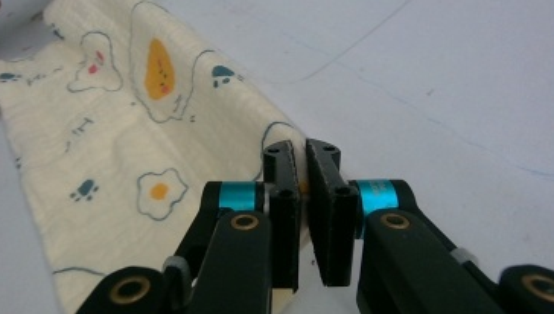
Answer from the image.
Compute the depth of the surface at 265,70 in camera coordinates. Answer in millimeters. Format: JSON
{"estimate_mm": 200}

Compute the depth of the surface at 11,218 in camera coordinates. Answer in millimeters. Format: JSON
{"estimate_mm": 184}

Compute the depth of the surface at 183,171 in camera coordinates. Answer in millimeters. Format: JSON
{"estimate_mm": 169}

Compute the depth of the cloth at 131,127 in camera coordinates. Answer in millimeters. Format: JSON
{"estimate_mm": 197}

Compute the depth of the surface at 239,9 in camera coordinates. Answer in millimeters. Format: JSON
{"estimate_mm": 242}

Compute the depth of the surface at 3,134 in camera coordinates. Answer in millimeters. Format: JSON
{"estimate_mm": 230}

